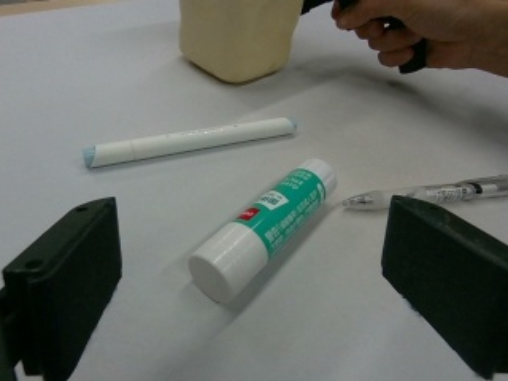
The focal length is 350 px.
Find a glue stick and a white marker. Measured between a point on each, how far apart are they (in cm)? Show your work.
Glue stick: pixel (262, 230), depth ≈ 15.6 cm
White marker: pixel (192, 142), depth ≈ 22.3 cm
Offset across the image ≈ 6.2 cm
Depth offset = 22.3 - 15.6 = 6.7 cm
Distance = √(offset across the image² + depth offset²) = √(6.2² + 6.7²) = 9.1 cm
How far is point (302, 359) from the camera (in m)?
0.141
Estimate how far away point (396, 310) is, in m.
0.163
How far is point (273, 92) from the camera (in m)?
0.303
